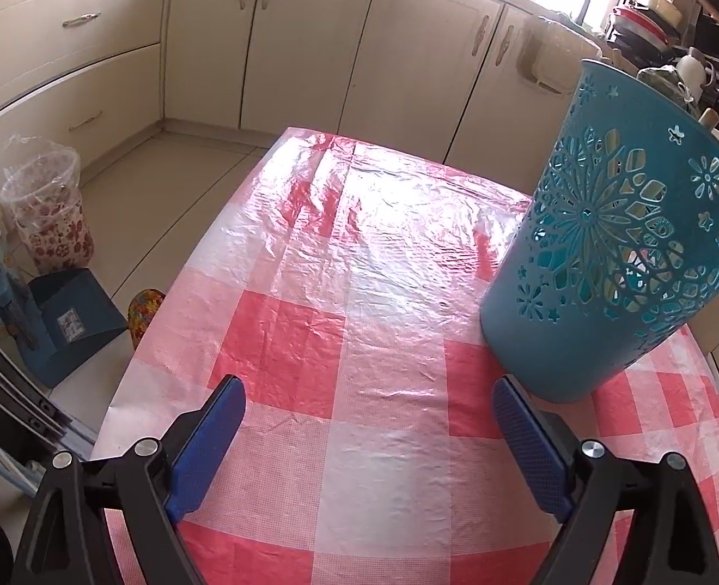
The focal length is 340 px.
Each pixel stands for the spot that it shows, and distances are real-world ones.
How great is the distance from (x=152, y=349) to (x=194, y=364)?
0.021 m

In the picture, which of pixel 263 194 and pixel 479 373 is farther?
pixel 263 194

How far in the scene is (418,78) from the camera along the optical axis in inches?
33.71

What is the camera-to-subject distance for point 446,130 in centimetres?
95.9

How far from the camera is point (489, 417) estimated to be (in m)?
0.152

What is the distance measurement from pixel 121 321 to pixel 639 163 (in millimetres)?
765

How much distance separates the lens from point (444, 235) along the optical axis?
244 millimetres

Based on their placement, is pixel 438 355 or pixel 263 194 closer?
pixel 438 355

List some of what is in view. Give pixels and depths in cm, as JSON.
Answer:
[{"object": "checked tablecloth", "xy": [358, 271], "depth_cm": 19.7}]

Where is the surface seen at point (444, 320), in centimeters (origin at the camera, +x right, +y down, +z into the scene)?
(4.9, 1.6, 18.9)

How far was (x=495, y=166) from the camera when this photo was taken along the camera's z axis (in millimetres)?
1004

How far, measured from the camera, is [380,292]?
19.0cm

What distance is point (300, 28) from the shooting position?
0.786m

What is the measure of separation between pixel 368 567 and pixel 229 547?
0.051 meters

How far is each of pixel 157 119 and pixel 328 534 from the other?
1449 millimetres

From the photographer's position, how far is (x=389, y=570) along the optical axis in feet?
0.309

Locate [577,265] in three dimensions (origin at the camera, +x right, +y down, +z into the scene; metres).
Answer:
(0.092, -0.011, 0.121)

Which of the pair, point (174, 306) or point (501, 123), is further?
point (501, 123)
